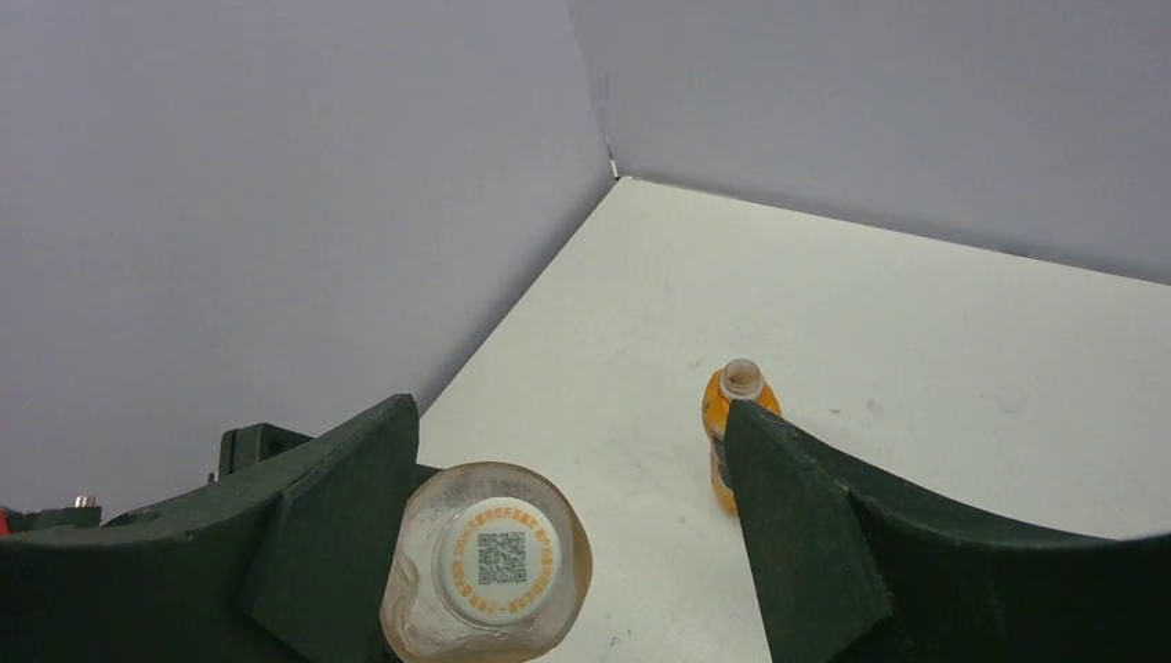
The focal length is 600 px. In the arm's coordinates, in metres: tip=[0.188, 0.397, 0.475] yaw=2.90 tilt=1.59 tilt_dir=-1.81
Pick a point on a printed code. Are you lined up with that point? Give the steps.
Printed code: pixel (501, 544)
Going straight down, the gripper lands: below the picture
Offset right in the picture ≈ -0.020 m
Offset up in the picture ≈ -0.029 m, ignoring height (the point only appears above the landing spot because of the viewpoint)
Picture right, in the arm's axes = (cos(yaw), sin(yaw)) = (cos(2.90), sin(2.90)) = (-0.971, 0.239)
Picture up, in the arm's axes = (-sin(yaw), cos(yaw)) = (-0.239, -0.971)
Move = offset right × picture right + offset up × picture up = -0.020 × (-0.971, 0.239) + (-0.029) × (-0.239, -0.971) = (0.026, 0.023) m
Target = tip + move = (0.188, 0.397) + (0.026, 0.023) = (0.214, 0.420) m
Distance to move = √(0.026² + 0.023²) = 0.035 m
Lined up (within 0.02 m)? 0.035 ≥ 0.02, so no
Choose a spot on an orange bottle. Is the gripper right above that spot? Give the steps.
Orange bottle: pixel (738, 383)
Going straight down, the gripper lands: below the picture
Offset right in the picture ≈ 0.049 m
Offset up in the picture ≈ 0.177 m
Picture right, in the arm's axes = (cos(yaw), sin(yaw)) = (cos(2.90), sin(2.90)) = (-0.971, 0.239)
Picture up, in the arm's axes = (-sin(yaw), cos(yaw)) = (-0.239, -0.971)
Move = offset right × picture right + offset up × picture up = 0.049 × (-0.971, 0.239) + 0.177 × (-0.239, -0.971) = (-0.090, -0.160) m
Target = tip + move = (0.188, 0.397) + (-0.090, -0.160) = (0.098, 0.237) m
Distance to move = √((-0.090)² + (-0.160)²) = 0.184 m
Lined up (within 0.02 m)? 0.184 ≥ 0.02, so no
